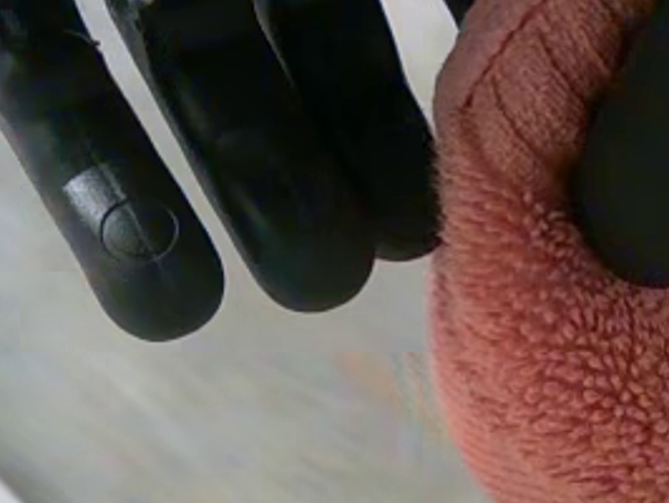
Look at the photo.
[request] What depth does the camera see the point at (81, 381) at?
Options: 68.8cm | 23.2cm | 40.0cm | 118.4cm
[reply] 68.8cm
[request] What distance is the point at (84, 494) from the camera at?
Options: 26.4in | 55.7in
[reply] 26.4in
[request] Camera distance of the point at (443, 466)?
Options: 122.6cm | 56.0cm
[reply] 56.0cm
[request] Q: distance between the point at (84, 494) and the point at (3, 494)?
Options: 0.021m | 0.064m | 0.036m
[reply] 0.064m
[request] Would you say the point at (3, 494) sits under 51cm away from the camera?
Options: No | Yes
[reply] No
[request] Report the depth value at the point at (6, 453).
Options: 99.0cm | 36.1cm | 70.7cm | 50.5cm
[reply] 70.7cm
